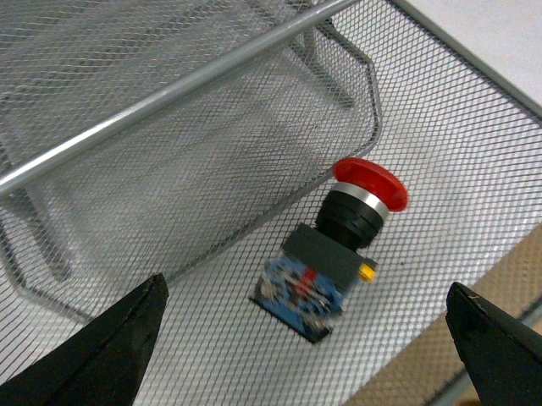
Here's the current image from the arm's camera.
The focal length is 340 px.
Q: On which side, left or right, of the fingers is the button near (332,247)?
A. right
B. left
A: A
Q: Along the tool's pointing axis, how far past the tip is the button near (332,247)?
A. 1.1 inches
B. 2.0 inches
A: A
